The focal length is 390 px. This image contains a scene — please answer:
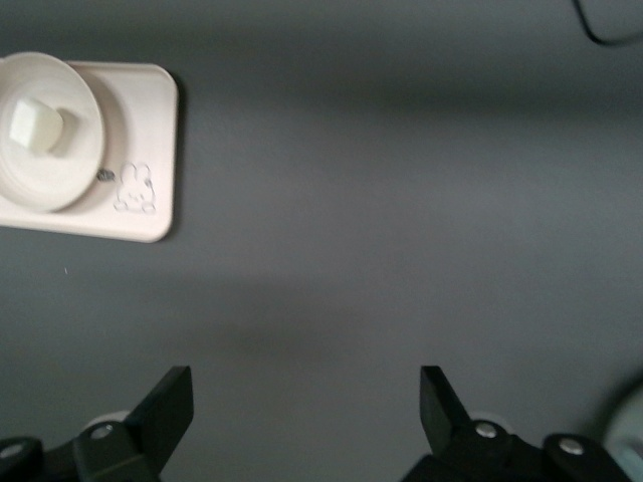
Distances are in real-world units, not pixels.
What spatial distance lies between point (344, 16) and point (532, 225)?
12.92 inches

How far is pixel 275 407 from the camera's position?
51.6 cm

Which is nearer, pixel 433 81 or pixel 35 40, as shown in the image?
pixel 433 81

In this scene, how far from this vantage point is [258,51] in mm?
472

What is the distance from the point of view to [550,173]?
438 millimetres

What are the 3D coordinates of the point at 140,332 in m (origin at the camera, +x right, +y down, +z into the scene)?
(-0.254, 0.125, 0.534)

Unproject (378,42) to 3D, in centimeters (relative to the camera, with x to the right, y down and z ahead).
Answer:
(6.3, -23.3, 45.1)

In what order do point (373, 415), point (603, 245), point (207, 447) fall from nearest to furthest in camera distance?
point (603, 245)
point (373, 415)
point (207, 447)

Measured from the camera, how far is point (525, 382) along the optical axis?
1.526 feet

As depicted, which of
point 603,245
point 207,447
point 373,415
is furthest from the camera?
point 207,447

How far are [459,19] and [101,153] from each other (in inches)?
18.56

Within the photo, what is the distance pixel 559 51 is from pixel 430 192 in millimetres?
204

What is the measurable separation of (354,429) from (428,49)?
47.6 cm

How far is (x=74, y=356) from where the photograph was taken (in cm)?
55.2

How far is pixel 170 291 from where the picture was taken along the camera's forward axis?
522mm

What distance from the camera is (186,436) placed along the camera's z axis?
0.541 m

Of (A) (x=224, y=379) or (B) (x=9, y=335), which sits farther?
(B) (x=9, y=335)

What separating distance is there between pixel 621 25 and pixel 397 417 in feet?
1.683

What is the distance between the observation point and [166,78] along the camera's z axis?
1.600 ft

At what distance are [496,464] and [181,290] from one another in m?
0.486

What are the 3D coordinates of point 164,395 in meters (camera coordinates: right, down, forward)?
(-0.053, 0.051, 0.128)

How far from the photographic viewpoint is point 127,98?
501 mm

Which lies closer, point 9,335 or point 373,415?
point 373,415
